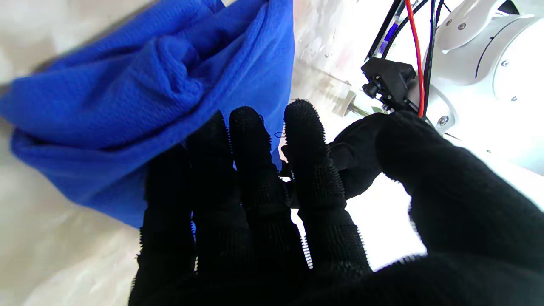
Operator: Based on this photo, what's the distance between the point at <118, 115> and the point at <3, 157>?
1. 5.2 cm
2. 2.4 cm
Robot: 1
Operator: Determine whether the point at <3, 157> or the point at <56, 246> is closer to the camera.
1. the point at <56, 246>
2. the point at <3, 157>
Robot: 2
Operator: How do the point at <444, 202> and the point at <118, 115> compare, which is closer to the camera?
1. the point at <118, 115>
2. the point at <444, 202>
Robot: 2
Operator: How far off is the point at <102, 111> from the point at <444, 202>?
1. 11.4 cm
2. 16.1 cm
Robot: 1
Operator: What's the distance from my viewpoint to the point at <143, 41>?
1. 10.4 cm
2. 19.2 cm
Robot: 1
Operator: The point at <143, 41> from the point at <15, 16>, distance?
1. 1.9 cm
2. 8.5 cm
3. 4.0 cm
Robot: 3
